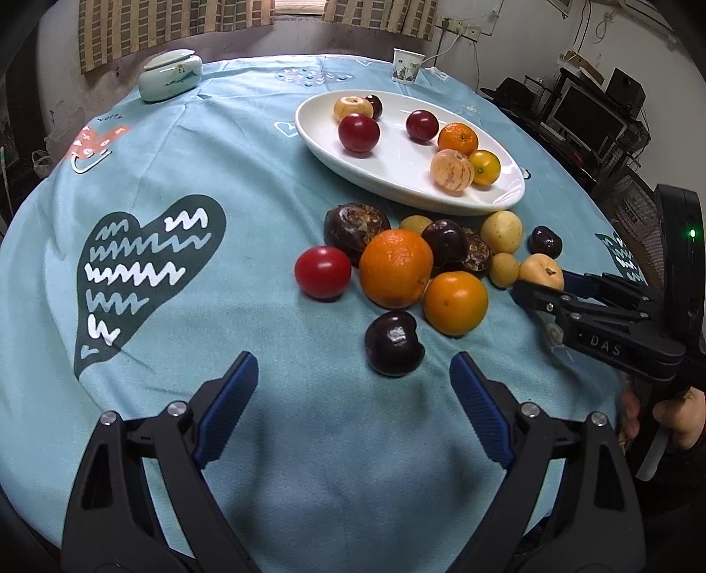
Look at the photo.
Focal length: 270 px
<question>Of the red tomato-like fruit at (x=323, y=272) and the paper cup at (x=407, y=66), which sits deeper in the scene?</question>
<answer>The paper cup</answer>
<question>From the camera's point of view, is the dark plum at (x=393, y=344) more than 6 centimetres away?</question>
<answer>Yes</answer>
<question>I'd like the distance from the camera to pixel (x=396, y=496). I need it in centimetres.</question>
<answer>9.7 centimetres</answer>
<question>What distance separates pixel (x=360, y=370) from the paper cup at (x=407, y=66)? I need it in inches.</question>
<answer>24.3 inches</answer>
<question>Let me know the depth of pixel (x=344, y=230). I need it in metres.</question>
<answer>0.164 metres</answer>
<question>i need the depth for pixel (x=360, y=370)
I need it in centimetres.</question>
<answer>13.8 centimetres</answer>
